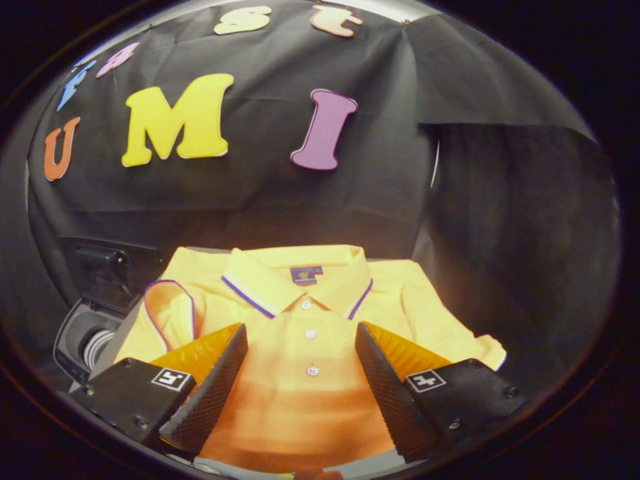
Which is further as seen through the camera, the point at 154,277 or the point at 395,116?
the point at 395,116

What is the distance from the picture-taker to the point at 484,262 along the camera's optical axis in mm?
411

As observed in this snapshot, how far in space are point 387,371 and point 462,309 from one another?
550 millimetres

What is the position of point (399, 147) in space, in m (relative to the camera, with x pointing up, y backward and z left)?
(0.323, -0.567, -0.248)

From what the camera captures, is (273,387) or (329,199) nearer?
(273,387)

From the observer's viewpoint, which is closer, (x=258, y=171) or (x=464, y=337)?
(x=464, y=337)

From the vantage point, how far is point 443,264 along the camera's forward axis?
21.61 inches

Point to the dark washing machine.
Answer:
(97, 313)

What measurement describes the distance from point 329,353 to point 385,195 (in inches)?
22.93

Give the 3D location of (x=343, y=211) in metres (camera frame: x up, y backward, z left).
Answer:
(0.102, -0.653, -0.073)

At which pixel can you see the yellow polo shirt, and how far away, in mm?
(306,320), 179 mm

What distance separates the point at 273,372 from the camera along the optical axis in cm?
12.5

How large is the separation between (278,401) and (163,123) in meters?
0.708

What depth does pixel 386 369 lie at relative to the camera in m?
0.084

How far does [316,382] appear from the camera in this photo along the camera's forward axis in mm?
122

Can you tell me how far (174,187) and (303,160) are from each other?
39.2 centimetres

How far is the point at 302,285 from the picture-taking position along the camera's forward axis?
0.721 feet

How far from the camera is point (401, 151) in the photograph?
22.51 inches

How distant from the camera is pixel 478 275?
16.83 inches
